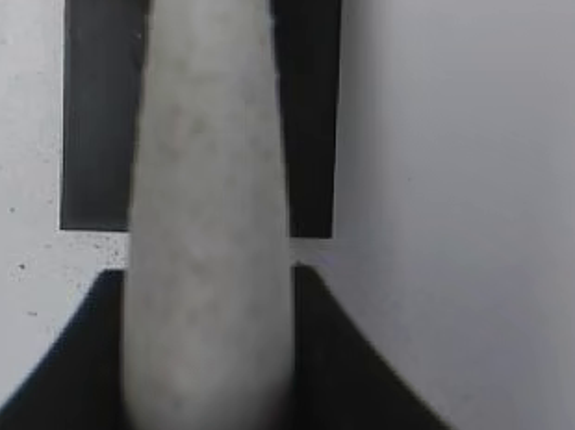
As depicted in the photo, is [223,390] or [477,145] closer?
[223,390]

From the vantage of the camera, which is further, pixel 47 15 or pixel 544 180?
pixel 544 180

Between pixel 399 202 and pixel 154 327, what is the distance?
7.28 inches

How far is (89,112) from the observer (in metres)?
0.26

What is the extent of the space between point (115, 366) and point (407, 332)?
0.619ft

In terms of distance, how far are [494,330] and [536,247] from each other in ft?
0.09

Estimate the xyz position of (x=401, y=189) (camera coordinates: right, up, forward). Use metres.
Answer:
(0.034, 0.008, 0.273)

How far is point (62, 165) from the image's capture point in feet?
0.86

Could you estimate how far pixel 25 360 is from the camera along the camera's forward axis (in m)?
0.27

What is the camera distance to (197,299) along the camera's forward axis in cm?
9.4

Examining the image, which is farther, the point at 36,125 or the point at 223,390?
the point at 36,125

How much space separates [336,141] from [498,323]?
0.242 ft

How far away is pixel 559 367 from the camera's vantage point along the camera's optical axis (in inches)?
11.28

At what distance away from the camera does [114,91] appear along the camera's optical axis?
25.6 centimetres

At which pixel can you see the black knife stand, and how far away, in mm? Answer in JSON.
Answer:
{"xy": [108, 28], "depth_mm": 253}

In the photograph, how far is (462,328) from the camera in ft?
0.92

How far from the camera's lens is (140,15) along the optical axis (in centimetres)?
25.4

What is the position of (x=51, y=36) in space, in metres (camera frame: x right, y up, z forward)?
(-0.068, 0.051, 0.255)
